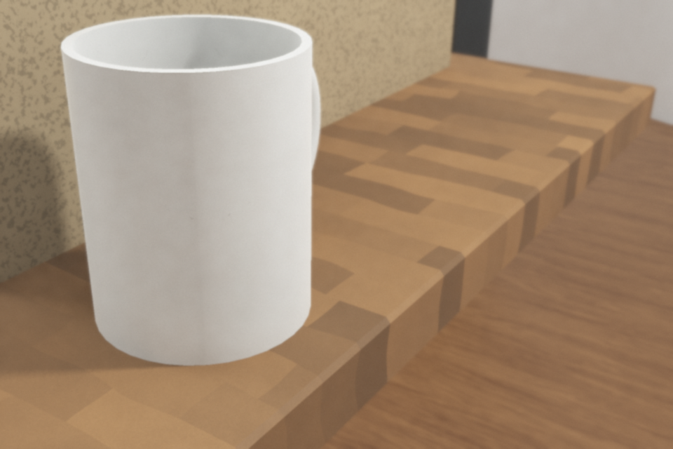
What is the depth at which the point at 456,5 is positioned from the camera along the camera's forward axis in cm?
198.1

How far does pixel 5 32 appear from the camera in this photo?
287 millimetres

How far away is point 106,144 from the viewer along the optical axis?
0.240 metres

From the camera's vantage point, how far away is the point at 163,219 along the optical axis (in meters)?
0.244

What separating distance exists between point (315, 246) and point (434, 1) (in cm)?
28.5

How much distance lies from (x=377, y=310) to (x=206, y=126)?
10.2 cm

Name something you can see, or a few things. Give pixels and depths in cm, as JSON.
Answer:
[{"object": "mug", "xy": [195, 182], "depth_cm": 23.9}]

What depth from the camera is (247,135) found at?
0.785 feet

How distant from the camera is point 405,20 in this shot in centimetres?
53.6

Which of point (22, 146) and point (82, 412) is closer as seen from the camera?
point (82, 412)

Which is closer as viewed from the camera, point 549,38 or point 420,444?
point 420,444

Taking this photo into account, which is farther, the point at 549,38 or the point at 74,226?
the point at 549,38

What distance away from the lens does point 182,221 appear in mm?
244

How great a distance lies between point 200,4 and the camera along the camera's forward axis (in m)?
0.367

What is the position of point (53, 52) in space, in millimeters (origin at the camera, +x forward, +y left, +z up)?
(306, 105, 64)

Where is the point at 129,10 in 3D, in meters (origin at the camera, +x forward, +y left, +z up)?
(0.333, 0.084, 0.086)

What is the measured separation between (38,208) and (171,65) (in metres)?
0.079

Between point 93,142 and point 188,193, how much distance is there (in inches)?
1.27
